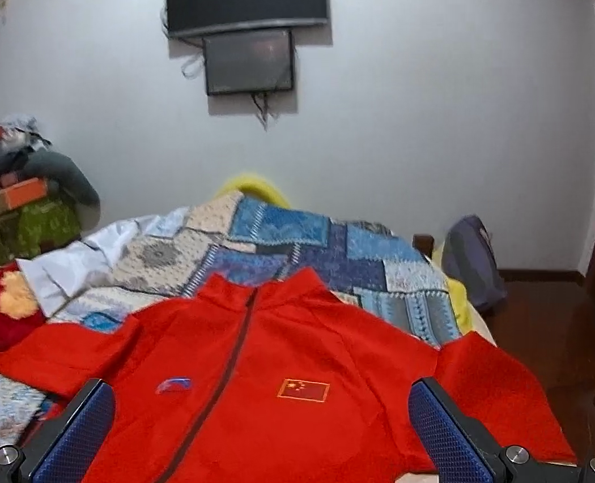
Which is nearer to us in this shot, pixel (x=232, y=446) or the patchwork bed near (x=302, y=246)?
pixel (x=232, y=446)

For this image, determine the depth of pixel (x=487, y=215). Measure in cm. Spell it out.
one hundred seventy-one centimetres

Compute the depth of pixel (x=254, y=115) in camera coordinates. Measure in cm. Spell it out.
one hundred fifty-seven centimetres

